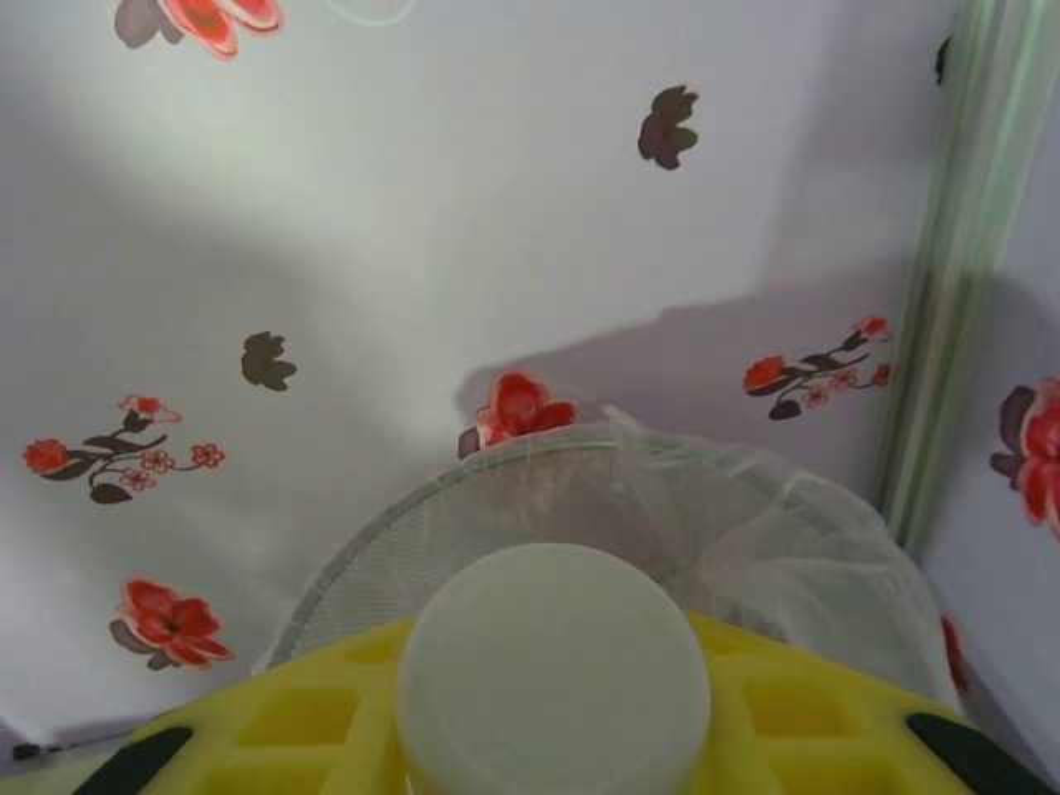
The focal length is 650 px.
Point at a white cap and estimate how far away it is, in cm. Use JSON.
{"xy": [554, 671], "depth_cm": 6.2}
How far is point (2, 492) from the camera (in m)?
0.425
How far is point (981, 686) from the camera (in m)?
0.496
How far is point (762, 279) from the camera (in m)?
0.403
